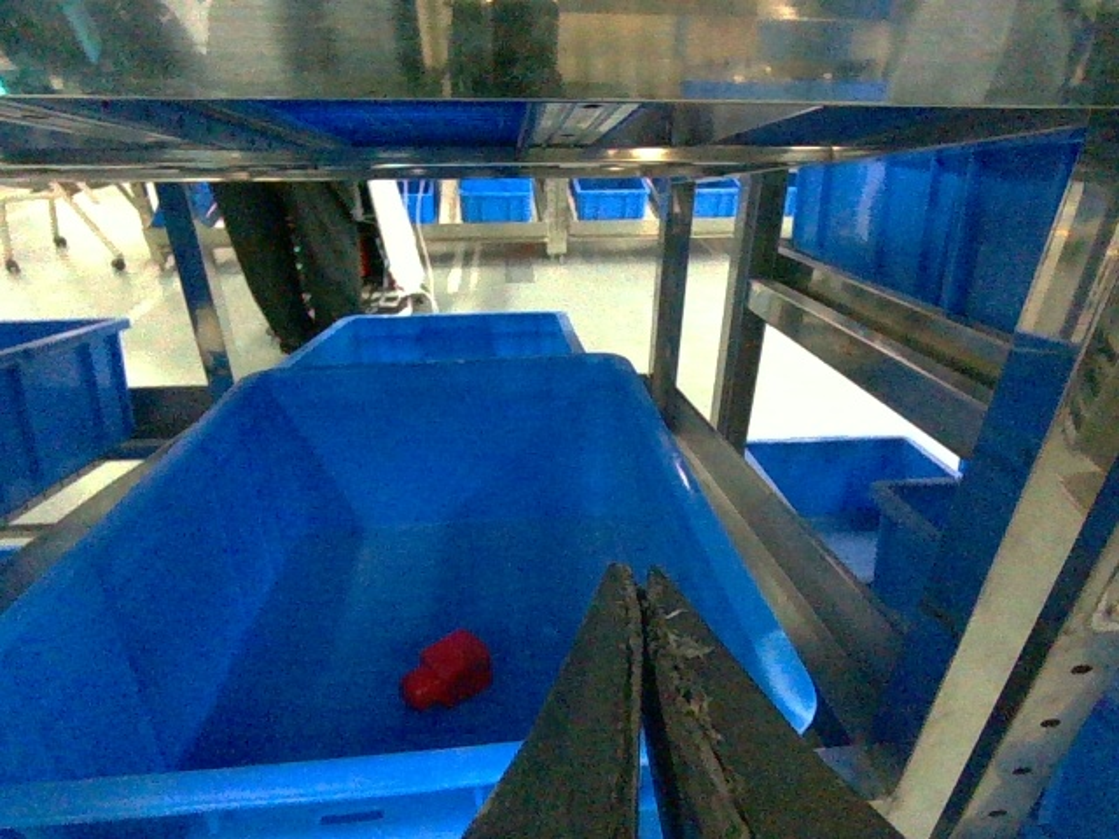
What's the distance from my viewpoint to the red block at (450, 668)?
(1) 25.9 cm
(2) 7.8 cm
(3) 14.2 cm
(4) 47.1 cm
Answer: (4) 47.1 cm
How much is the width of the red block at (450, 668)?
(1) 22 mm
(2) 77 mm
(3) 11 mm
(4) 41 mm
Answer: (4) 41 mm
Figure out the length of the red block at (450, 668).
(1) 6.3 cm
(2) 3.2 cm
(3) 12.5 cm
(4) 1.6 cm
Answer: (1) 6.3 cm
